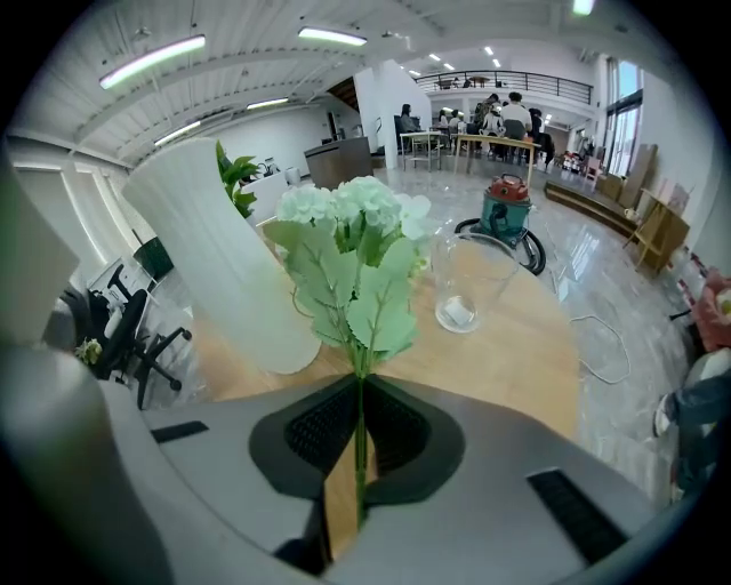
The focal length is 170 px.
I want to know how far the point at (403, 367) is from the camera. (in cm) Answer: The camera is 18 centimetres from the point at (403, 367).
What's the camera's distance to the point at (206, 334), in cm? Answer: I'd say 28 centimetres.
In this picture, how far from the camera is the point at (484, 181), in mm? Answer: About 2220 millimetres.
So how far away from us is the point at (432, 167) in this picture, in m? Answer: About 3.15 metres.
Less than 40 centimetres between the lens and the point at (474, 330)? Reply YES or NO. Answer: YES.
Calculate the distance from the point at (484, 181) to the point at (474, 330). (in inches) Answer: It's about 130 inches.
